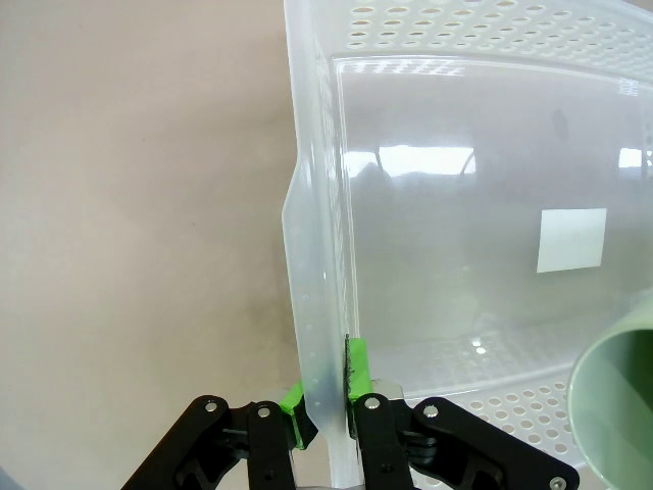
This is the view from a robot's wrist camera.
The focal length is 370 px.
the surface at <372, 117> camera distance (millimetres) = 164
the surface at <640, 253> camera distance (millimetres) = 178
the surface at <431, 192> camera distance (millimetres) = 173
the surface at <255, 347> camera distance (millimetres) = 202
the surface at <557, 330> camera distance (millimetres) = 193
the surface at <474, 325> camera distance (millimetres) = 192
